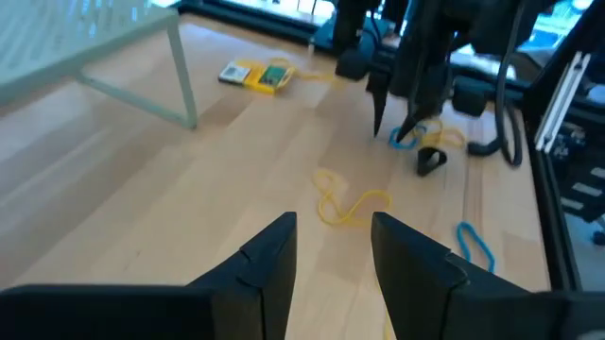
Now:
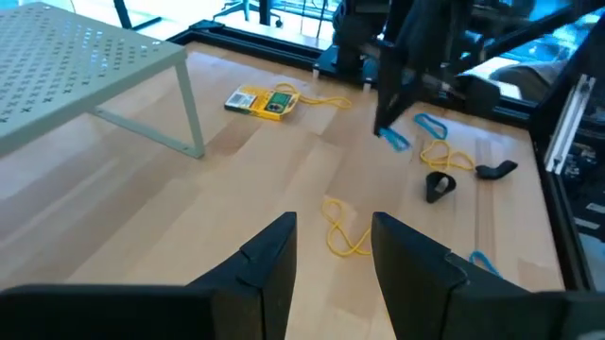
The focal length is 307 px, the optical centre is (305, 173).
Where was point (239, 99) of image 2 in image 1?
[233, 72]
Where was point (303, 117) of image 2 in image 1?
[298, 91]
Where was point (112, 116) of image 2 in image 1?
[103, 86]
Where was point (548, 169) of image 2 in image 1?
[538, 148]
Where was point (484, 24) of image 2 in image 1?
moved
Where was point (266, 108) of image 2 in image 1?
[260, 81]
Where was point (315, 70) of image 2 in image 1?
[310, 45]
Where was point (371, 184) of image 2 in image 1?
[363, 158]
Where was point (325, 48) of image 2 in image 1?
[321, 24]
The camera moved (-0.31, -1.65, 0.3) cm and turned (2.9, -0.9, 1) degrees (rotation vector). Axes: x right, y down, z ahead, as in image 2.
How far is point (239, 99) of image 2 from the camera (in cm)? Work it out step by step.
Same point in image 1: (233, 72)
Lens distortion: small
Corrected for the turn = (233, 72) rotated by (-2.9, 0.9, -1) degrees = (238, 90)
Shift in y = 90 − 99 = -9 px, too small to triangulate
Depth by eye ≈ 52.0 cm
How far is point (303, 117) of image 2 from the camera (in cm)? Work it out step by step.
Same point in image 1: (298, 91)
Lens distortion: small
Corrected for the turn = (298, 91) rotated by (-2.9, 0.9, -1) degrees = (302, 108)
Shift in y = 108 − 117 = -9 px, too small to triangulate
Depth by eye ≈ 51.5 cm
